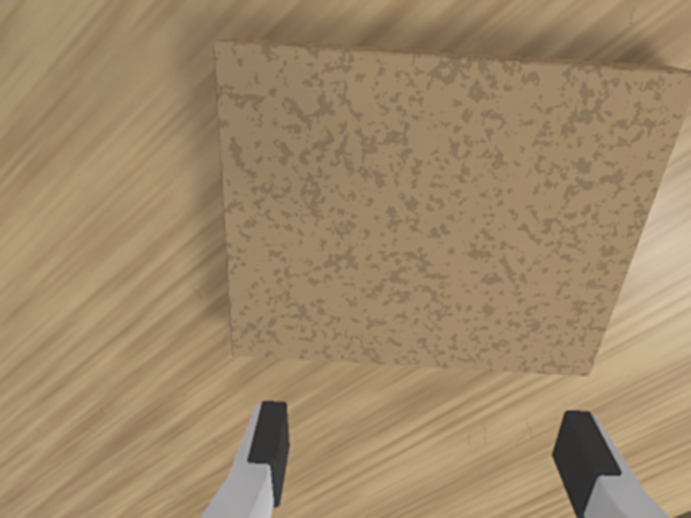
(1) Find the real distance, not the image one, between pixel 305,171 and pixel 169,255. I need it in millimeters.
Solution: 88
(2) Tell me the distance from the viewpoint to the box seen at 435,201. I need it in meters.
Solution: 0.199
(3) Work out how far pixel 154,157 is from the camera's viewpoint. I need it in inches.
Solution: 8.5
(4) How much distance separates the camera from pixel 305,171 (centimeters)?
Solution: 19.4
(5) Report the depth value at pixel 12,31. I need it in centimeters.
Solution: 19.3
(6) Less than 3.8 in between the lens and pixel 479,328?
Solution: Nope
